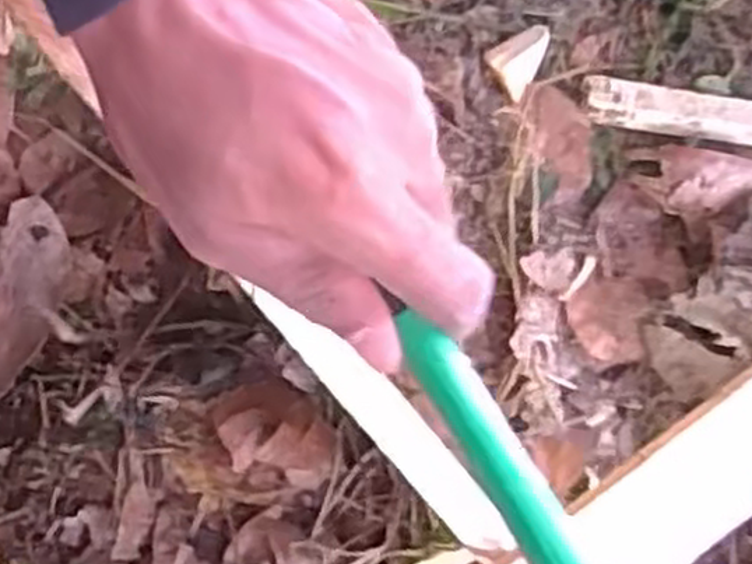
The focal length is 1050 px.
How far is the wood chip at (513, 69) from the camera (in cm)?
50.3
